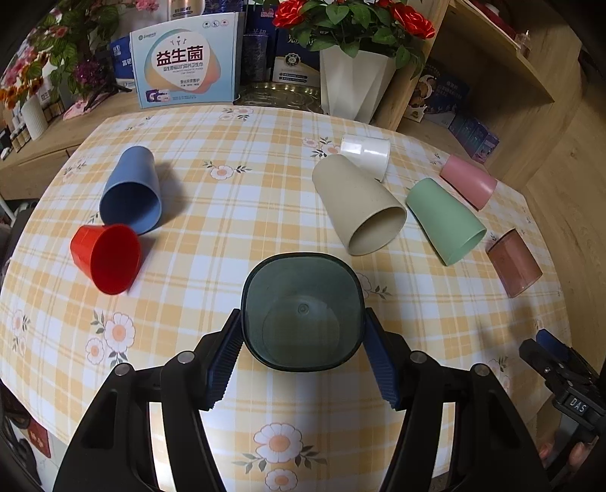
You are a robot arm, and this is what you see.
### How distant is the white vase at pixel (356, 85) from the grey-green translucent cup at pixel (301, 312) (inches)? Answer in JSON.
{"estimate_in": 17.6}

### How far is the box at pixel (186, 74) away from the checked desk at pixel (227, 212) (inches)? Answer in JSON.
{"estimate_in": 16.9}

### Answer this for the image: the box at pixel (186, 74) closer to the camera than the grey-green translucent cup at pixel (301, 312)? Answer in JSON.
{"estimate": false}

### Estimate the real-world distance between the spot at pixel (441, 157) and the spot at pixel (164, 101). Answer in inches. Answer in JSON.
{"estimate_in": 27.2}

